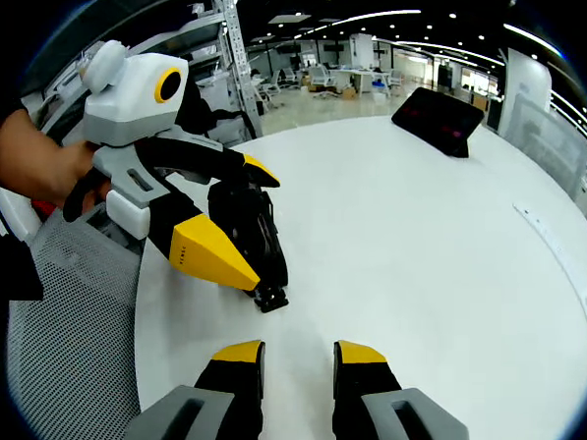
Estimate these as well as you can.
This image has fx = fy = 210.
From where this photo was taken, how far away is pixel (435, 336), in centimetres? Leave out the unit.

11.9

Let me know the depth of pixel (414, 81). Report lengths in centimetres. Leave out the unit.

372.1

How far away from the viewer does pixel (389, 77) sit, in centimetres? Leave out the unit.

342.6

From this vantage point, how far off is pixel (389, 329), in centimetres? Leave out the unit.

13.5

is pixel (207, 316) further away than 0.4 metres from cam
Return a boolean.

false

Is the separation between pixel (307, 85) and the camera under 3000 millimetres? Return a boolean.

false

